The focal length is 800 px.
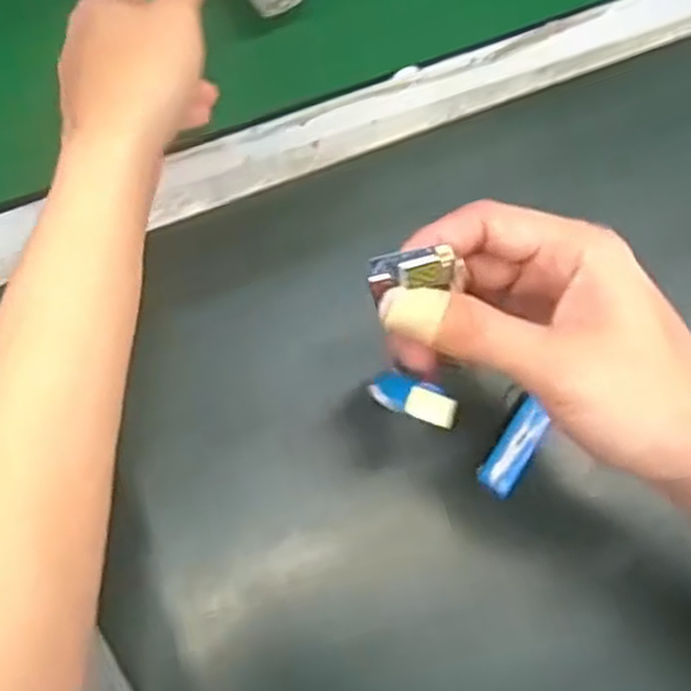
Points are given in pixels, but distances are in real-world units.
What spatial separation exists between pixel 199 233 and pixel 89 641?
23.8 cm

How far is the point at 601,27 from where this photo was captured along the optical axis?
0.456 meters

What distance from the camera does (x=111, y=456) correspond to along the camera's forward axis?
0.889ft

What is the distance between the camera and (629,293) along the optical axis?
0.279 meters

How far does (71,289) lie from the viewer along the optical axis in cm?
26.3

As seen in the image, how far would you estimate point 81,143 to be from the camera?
28.2 cm

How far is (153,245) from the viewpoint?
42.0 centimetres

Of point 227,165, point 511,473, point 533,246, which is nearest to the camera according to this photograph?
point 533,246

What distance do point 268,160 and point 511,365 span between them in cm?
20.3

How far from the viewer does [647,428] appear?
0.270 meters

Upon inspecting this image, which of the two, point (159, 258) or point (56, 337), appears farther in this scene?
point (159, 258)

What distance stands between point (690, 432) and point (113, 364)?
0.624 ft

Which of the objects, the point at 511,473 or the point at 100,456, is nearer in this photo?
the point at 100,456

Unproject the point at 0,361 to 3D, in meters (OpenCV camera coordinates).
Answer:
(-0.112, 0.005, 0.253)

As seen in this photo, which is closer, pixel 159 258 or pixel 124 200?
pixel 124 200

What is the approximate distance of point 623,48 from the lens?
18.03 inches

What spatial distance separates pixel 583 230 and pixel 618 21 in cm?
24.3

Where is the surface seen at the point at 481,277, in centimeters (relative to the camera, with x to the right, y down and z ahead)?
(5.0, -2.6, 30.5)

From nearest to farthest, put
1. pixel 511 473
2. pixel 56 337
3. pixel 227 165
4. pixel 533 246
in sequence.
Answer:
pixel 56 337 → pixel 533 246 → pixel 511 473 → pixel 227 165

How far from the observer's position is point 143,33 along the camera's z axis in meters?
0.302

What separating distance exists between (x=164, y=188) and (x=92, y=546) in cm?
20.3

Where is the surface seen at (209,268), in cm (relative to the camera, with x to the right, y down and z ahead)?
(-7.5, -4.3, 43.7)

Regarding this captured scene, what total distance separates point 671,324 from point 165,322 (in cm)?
24.6
